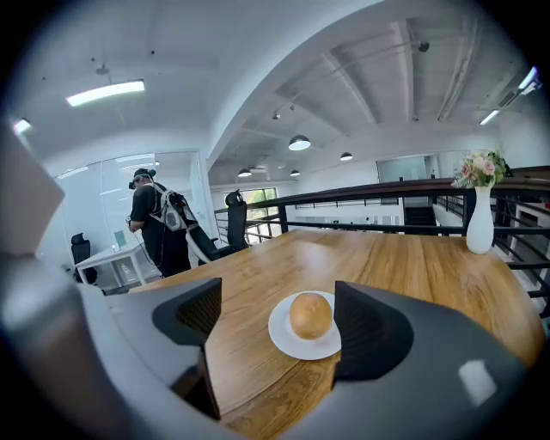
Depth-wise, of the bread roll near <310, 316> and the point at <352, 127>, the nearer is the bread roll near <310, 316>.
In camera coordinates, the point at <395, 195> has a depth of 0.5 m.
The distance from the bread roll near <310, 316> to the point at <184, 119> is 3.8 m.
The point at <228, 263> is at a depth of 0.5 m.
